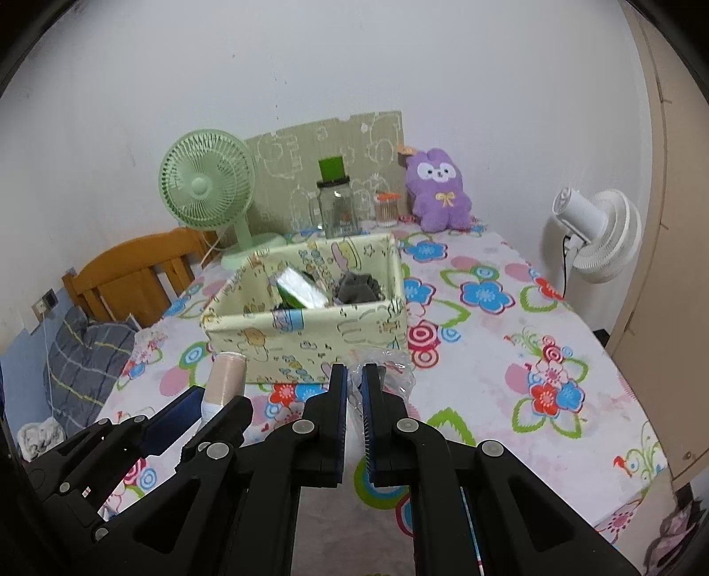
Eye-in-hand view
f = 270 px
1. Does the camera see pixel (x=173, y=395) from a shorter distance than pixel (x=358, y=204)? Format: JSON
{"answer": true}
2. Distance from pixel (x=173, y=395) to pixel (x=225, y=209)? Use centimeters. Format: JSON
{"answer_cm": 35.7}
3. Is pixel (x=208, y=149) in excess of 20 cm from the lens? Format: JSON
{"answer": true}
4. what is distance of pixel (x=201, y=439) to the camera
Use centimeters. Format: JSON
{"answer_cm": 9.2}
